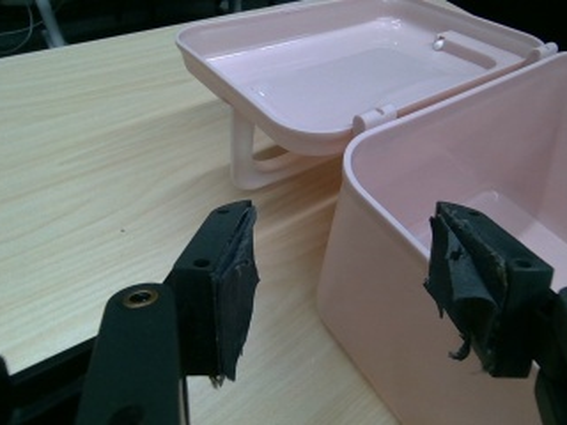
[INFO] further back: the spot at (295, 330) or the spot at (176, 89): spot at (176, 89)
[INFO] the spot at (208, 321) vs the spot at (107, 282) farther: spot at (107, 282)
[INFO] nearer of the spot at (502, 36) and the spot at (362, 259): spot at (362, 259)
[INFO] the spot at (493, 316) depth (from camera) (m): 0.07
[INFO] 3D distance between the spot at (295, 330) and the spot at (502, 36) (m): 0.26
